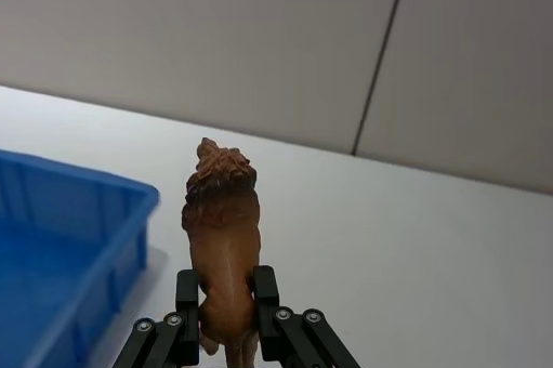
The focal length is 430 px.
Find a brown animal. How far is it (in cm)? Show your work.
Location: (221, 209)
Endpoints: (190, 254), (259, 252)
Span in the image = √((259 − 190)² + (254 − 252)²) = 69 px
Real span ≈ 2.7 cm
Depth = focal length × real span / span in the image = 430 × 2.7 / 69 = 16.8 cm
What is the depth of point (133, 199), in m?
0.339
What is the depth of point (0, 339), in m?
0.291
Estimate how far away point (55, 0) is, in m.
0.554
